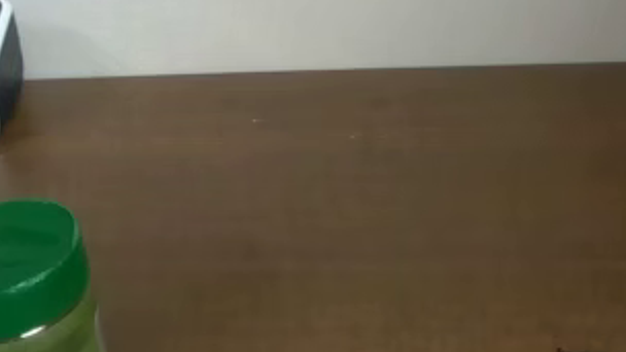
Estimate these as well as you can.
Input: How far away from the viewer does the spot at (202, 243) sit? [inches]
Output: ~16.0 in.
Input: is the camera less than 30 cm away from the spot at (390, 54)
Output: No.
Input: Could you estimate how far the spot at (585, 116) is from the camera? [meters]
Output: ~0.559 m.
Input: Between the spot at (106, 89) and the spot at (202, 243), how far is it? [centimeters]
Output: ~25.7 cm.
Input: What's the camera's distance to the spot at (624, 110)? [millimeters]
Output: ~570 mm.
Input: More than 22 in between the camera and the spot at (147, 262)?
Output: No.
